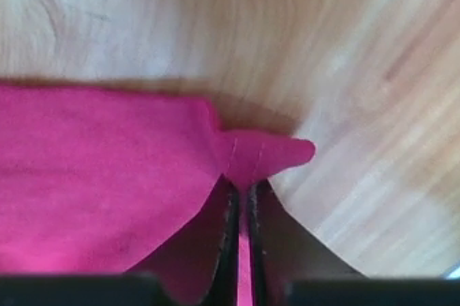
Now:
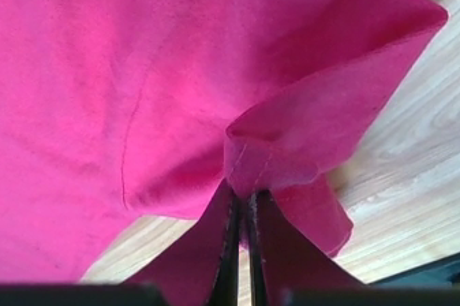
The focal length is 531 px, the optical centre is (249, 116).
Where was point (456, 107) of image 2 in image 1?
hidden
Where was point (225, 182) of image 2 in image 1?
on the gripper
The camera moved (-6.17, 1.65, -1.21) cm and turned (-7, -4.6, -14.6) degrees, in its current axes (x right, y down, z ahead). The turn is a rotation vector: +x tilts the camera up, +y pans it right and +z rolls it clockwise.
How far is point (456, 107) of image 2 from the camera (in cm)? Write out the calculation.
In image 1: hidden, so can't triangulate
Depth ≈ 18.3 cm
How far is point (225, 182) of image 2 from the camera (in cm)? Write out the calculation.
In image 1: it moves with the camera, so can't triangulate
Depth ≈ 13.8 cm
